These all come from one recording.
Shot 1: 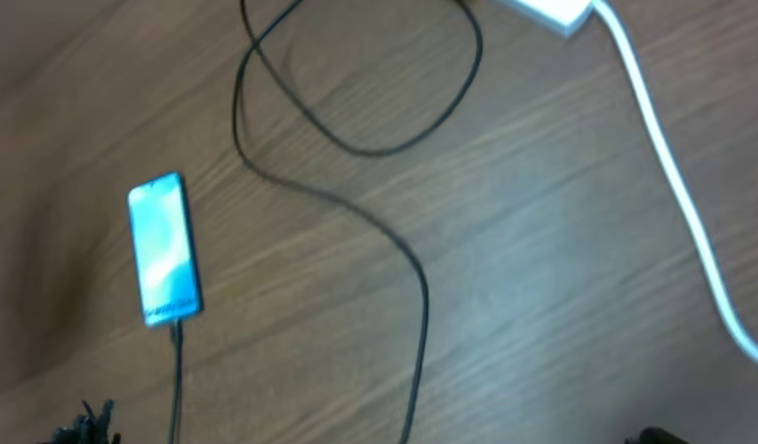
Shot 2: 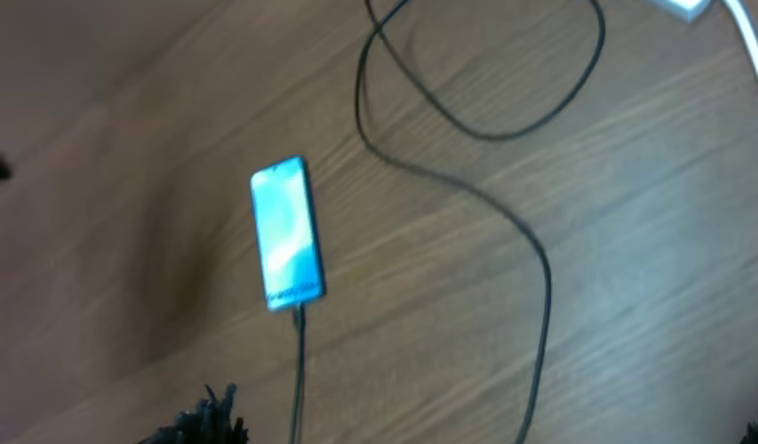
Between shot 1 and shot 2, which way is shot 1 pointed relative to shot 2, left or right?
right
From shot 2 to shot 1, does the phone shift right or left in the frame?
left
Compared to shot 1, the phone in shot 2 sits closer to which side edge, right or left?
right
